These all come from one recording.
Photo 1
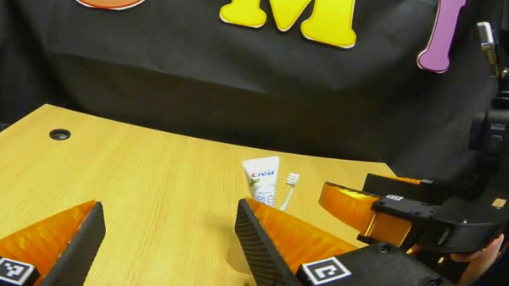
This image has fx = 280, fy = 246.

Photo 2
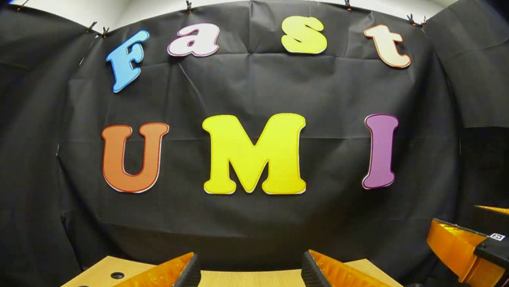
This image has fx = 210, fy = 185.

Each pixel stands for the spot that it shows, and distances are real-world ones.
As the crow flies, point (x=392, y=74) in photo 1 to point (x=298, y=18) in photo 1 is 31 cm.
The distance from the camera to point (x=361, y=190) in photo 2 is 65 cm.
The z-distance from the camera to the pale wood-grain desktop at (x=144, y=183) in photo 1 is 46 cm.
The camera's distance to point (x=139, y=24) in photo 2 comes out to 79 cm.
